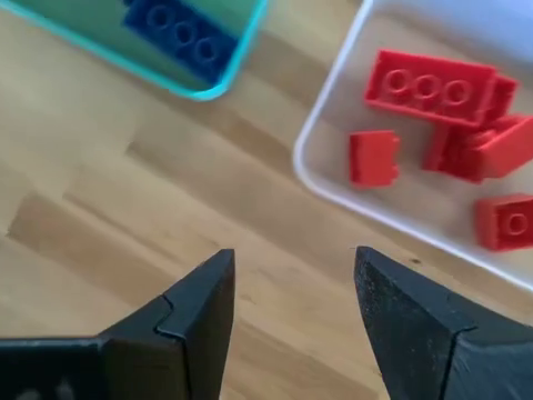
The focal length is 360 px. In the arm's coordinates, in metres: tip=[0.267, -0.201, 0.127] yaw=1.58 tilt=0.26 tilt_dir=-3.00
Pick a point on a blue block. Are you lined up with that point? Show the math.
Blue block: pixel (167, 22)
Spot straight below the gripper: (287, 206)
Offset right in the picture ≈ -0.072 m
Offset up in the picture ≈ 0.111 m
Picture right, in the arm's axes = (cos(yaw), sin(yaw)) = (cos(1.58), sin(1.58)) = (-0.009, 1.000)
Picture up, in the arm's axes = (-sin(yaw), cos(yaw)) = (-1.000, -0.009)
Move = offset right · picture right + offset up · picture up = -0.072 · (-0.009, 1.000) + 0.111 · (-1.000, -0.009) = (-0.110, -0.073) m
New position = tip + move = (0.267, -0.201) + (-0.110, -0.073) = (0.157, -0.274) m
Length of the move = √((-0.110)² + (-0.073)²) = 0.132 m
Lined up (within 0.02 m)? 0.132 ≥ 0.02, so no
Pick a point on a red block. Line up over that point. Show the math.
Red block: pixel (508, 215)
Spot straight below the gripper: (287, 206)
Offset right in the picture ≈ 0.141 m
Offset up in the picture ≈ -0.002 m
Picture right, in the arm's axes = (cos(yaw), sin(yaw)) = (cos(1.58), sin(1.58)) = (-0.009, 1.000)
Picture up, in the arm's axes = (-sin(yaw), cos(yaw)) = (-1.000, -0.009)
Move = offset right · picture right + offset up · picture up = 0.141 · (-0.009, 1.000) + (-0.002) · (-1.000, -0.009) = (0.001, 0.141) m
New position = tip + move = (0.267, -0.201) + (0.001, 0.141) = (0.268, -0.060) m
Length of the move = √(0.001² + 0.141²) = 0.141 m
Already lined up (within 0.02 m)? 0.141 ≥ 0.02, so no
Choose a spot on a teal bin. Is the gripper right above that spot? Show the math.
Teal bin: pixel (81, 20)
Spot straight below the gripper: (287, 206)
Offset right in the picture ≈ -0.135 m
Offset up in the picture ≈ 0.121 m
Picture right, in the arm's axes = (cos(yaw), sin(yaw)) = (cos(1.58), sin(1.58)) = (-0.009, 1.000)
Picture up, in the arm's axes = (-sin(yaw), cos(yaw)) = (-1.000, -0.009)
Move = offset right · picture right + offset up · picture up = -0.135 · (-0.009, 1.000) + 0.121 · (-1.000, -0.009) = (-0.120, -0.136) m
New position = tip + move = (0.267, -0.201) + (-0.120, -0.136) = (0.147, -0.337) m
Length of the move = √((-0.120)² + (-0.136)²) = 0.181 m
Lined up (within 0.02 m)? 0.181 ≥ 0.02, so no
